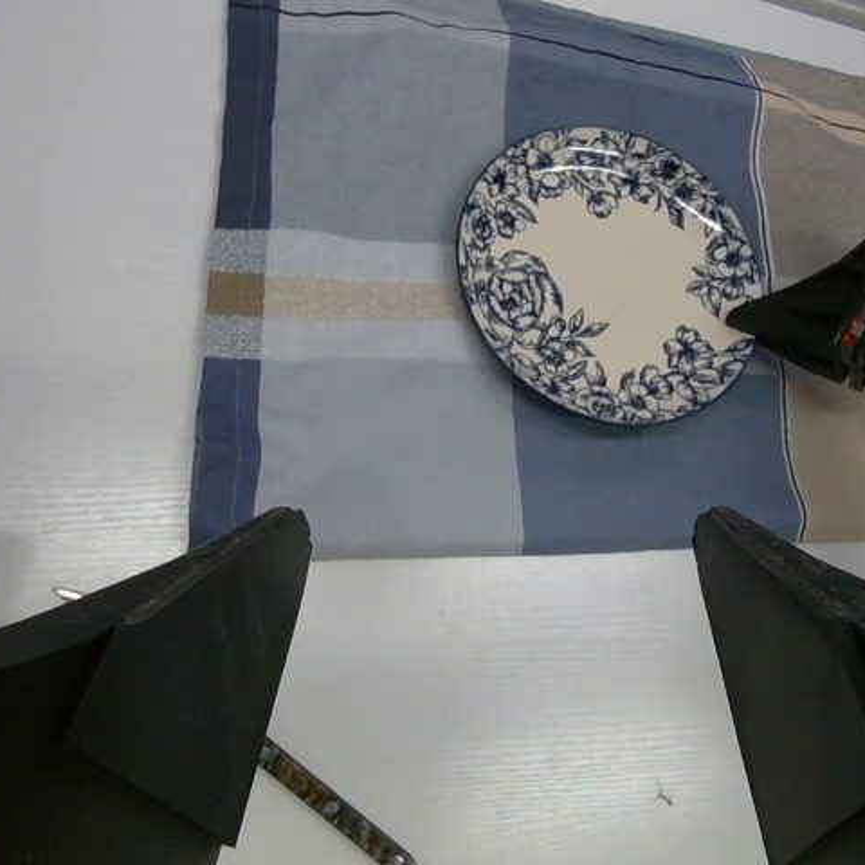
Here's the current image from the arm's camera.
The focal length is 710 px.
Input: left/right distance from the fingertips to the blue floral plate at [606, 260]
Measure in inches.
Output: Right by 2.3 inches.
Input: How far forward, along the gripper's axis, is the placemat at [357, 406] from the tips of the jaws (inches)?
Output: Approx. 7.6 inches.
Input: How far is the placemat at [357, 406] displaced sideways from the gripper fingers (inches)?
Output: Left by 3.7 inches.
